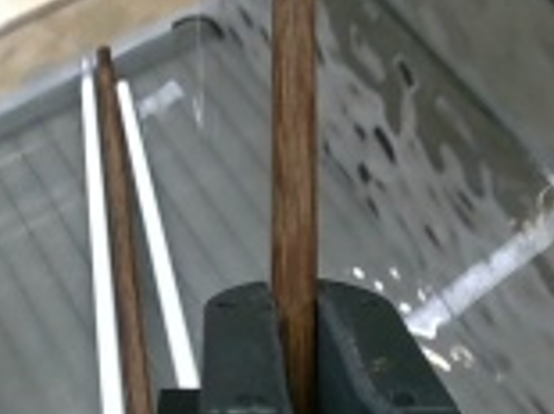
Q: What's the depth to point 387,248? Reply in plain English.
A: The photo places point 387,248 at a depth of 23.0 cm.
Q: how far away is point 255,23 from the camera in this shot
Reply in plain English.
A: The photo places point 255,23 at a depth of 24.7 cm.
Q: Does point 444,16 lie farther from the camera than point 548,290? Return a boolean.
A: True
Q: Measure how much further back point 209,223 is relative to point 459,205. Reply in plain English.
A: Subtracting the depth of point 459,205 from that of point 209,223 gives 4.2 cm.
Q: Tell me the distance from the viewpoint to point 466,8. Reply in plain English.
A: From the lens, point 466,8 is about 20.6 cm away.
Q: How far does point 459,205 sit from point 466,8? Reply in plain English.
A: The distance from point 466,8 to point 459,205 is 5.2 cm.
